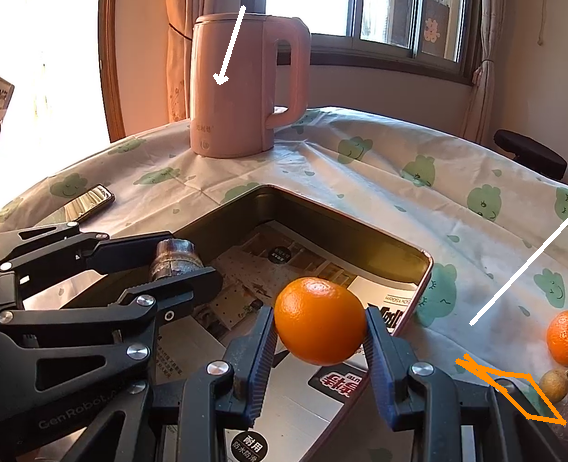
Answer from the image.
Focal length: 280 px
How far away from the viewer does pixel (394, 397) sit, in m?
0.063 m.
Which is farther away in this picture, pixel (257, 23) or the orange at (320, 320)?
Pixel (257, 23).
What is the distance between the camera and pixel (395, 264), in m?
0.183 m.
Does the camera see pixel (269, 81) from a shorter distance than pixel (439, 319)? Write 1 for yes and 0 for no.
0
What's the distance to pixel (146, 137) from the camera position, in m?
0.415 m.
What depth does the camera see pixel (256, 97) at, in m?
0.361 m.
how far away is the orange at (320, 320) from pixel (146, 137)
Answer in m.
0.444 m.
